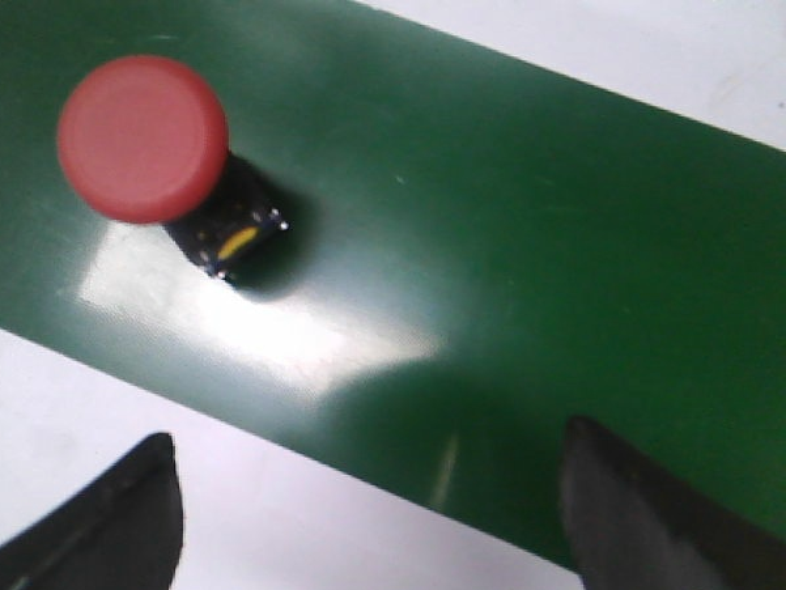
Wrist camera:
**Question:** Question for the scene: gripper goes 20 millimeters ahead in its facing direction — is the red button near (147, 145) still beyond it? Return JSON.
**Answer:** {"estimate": true}

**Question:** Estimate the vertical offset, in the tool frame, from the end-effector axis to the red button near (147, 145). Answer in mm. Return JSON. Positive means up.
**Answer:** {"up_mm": 53}

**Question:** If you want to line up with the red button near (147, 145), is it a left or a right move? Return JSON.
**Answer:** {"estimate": "left"}

